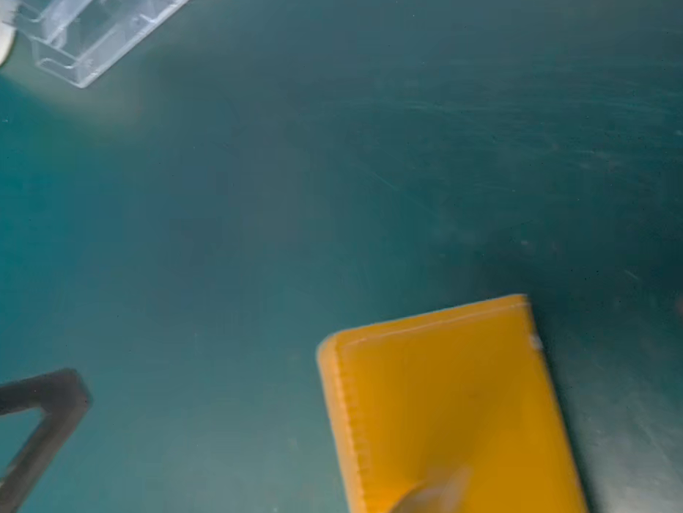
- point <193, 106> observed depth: 31.2 cm
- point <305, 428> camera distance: 24.2 cm
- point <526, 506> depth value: 13.3 cm
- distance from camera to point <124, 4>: 34.1 cm
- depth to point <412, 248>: 21.3 cm
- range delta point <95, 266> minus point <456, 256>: 17.3 cm
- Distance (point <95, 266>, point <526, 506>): 33.9 cm
